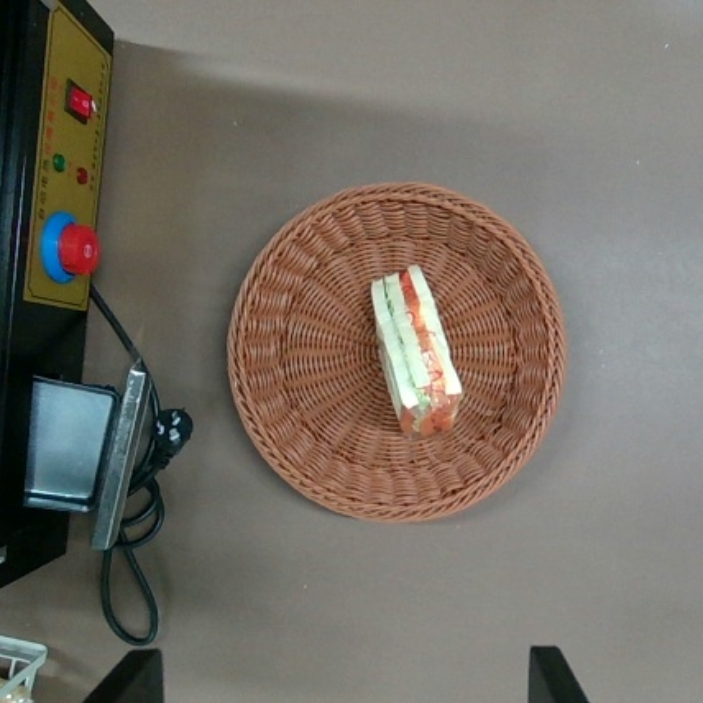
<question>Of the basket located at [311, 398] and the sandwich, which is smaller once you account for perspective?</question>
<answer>sandwich</answer>
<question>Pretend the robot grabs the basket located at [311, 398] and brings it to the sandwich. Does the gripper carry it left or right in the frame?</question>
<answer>right</answer>
